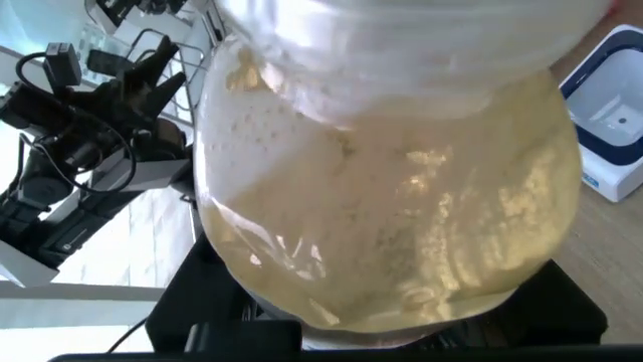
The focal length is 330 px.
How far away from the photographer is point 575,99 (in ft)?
0.941

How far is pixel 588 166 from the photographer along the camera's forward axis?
0.272 meters

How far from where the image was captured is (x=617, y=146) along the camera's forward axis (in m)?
0.259

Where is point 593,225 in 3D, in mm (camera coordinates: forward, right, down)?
(300, 251, 42)

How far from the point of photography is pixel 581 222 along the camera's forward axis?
30.7cm

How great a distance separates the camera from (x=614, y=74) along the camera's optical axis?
0.269 m

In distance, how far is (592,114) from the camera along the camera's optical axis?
0.276m

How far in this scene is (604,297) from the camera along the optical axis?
11.09 inches

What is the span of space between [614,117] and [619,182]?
0.180 feet

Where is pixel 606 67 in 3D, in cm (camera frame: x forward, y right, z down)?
(27.3, 23.9, -9.5)

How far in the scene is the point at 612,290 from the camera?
10.99 inches

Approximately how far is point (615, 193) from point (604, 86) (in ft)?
0.294

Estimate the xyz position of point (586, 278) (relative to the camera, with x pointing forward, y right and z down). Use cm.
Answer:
(29.3, 23.9, 8.8)

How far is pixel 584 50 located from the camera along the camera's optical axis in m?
0.343
